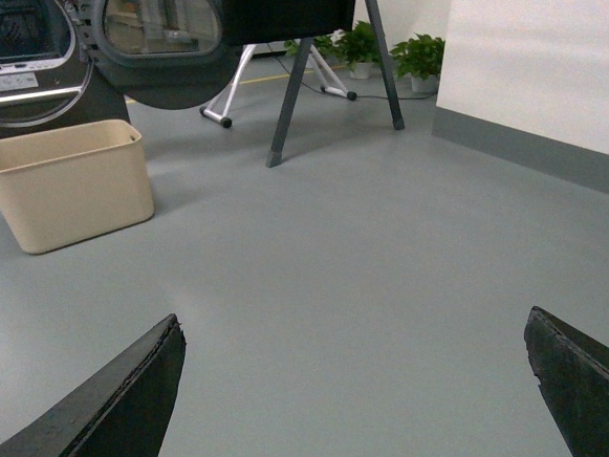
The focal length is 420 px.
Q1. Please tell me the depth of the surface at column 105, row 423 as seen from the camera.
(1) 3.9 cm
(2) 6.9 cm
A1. (2)

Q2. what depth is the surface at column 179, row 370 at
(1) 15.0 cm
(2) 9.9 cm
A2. (2)

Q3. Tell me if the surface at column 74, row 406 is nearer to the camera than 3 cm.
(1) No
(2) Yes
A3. (1)

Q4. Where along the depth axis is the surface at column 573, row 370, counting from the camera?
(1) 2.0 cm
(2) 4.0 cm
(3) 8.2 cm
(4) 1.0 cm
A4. (3)

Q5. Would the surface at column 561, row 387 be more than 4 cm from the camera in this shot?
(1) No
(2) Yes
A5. (2)

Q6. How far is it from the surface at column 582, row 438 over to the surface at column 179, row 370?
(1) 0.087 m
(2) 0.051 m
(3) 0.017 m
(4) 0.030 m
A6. (1)

